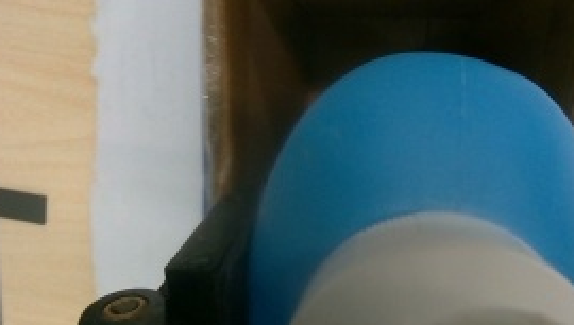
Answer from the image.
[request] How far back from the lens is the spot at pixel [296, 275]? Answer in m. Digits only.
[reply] 0.072
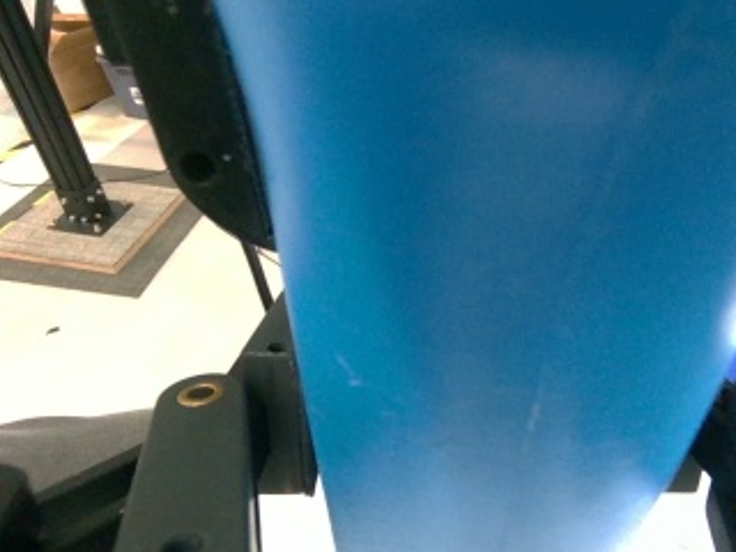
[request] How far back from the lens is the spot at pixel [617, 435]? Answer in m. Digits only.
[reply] 0.059
